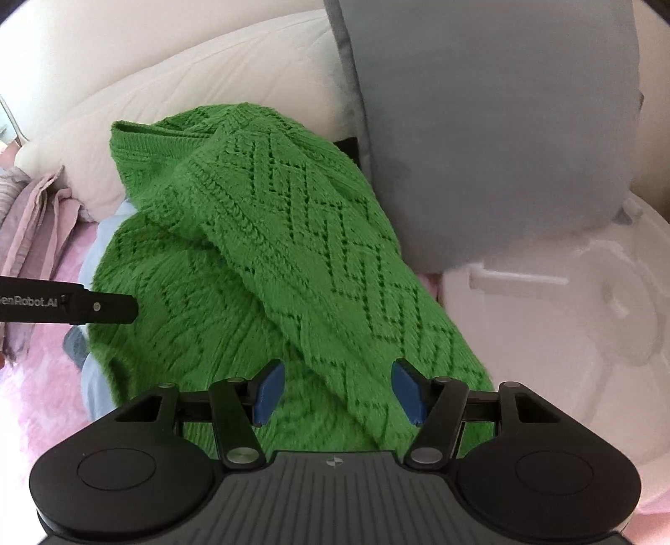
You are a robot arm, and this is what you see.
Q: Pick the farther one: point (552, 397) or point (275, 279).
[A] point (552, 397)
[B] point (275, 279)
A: A
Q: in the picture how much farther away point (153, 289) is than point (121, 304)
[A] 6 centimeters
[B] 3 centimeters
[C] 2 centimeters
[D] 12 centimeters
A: B
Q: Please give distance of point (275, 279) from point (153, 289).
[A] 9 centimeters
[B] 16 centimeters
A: A
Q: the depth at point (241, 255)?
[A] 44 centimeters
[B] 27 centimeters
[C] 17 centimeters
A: C
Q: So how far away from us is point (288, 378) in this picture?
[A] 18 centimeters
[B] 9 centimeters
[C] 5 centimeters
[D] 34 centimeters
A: A
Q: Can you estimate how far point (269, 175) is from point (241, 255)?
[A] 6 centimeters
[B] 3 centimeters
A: A
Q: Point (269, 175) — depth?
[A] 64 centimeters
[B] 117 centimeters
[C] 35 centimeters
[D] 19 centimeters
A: D
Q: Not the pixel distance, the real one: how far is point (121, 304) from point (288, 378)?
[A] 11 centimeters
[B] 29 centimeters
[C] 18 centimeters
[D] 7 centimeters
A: A
